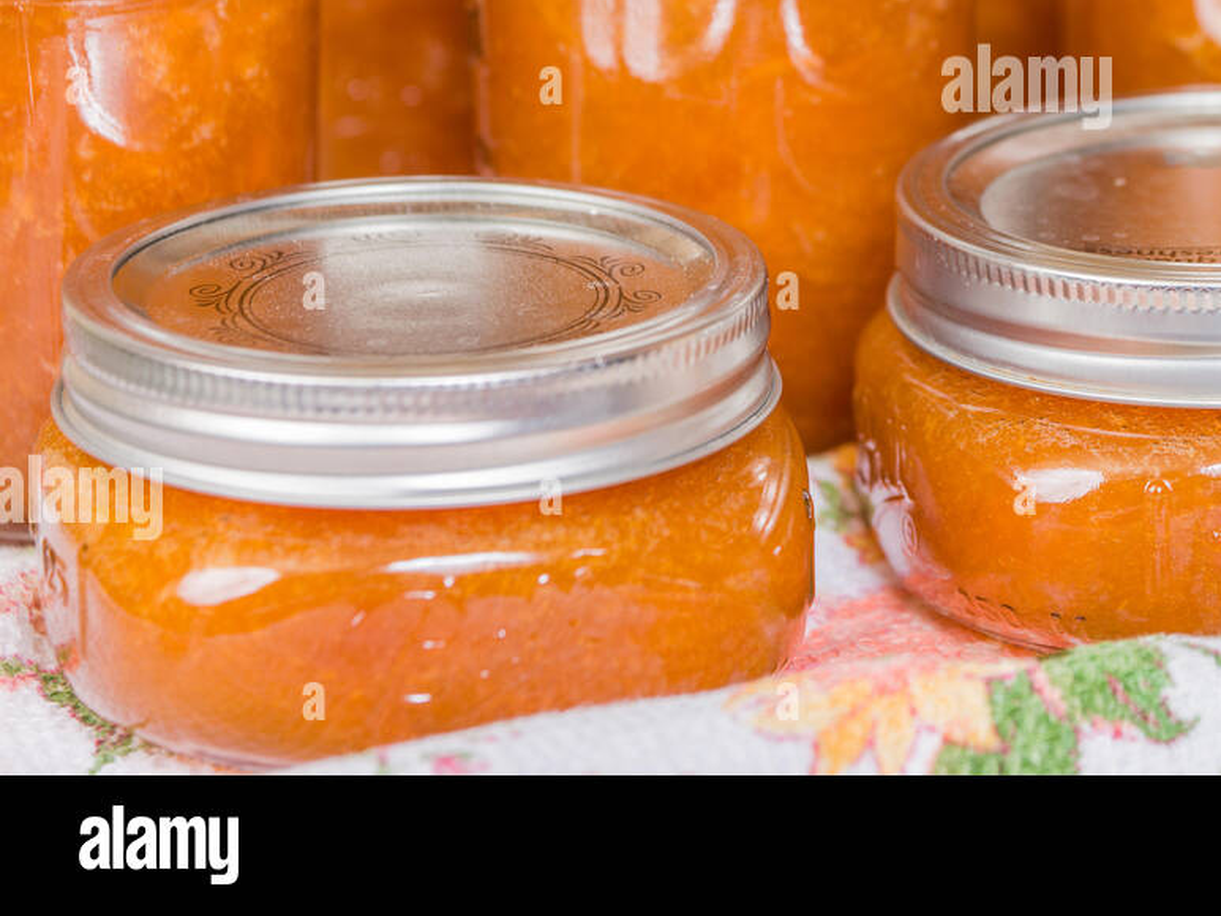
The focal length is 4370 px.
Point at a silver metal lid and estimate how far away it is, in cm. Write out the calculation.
Pixel: (417, 343)
Edge pixels: (67, 356), (762, 330)
Apparent size = √((762 − 67)² + (356 − 330)²) = 695 px
Actual size ≈ 8.3 cm
Distance = focal length × actual size ÷ apparent size = 4370 × 8.3 ÷ 695 = 52.2 cm
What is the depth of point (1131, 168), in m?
0.583
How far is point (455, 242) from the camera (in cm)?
55.1
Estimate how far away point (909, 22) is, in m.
0.593
